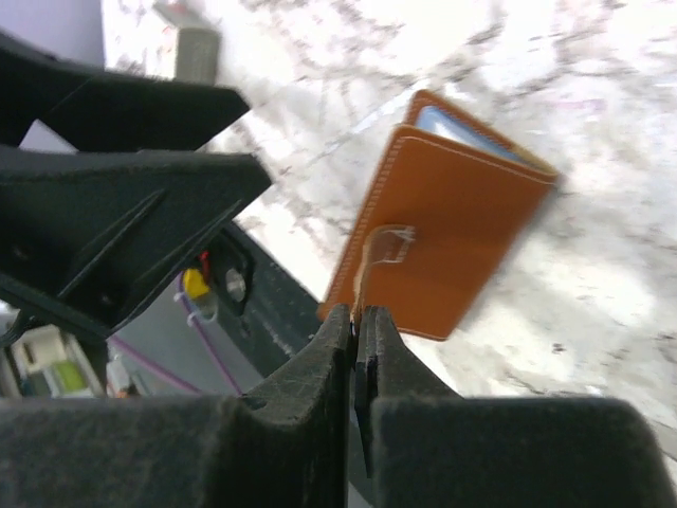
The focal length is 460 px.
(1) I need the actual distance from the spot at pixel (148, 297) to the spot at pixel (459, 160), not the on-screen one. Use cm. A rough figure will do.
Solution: 13 centimeters.
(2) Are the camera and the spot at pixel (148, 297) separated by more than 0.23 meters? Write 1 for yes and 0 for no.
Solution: 0
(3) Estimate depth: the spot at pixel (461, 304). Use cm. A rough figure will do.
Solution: 22 centimeters.
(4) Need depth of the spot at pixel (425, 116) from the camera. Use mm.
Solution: 216 millimeters.
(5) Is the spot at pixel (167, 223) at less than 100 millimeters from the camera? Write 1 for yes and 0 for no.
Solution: 0
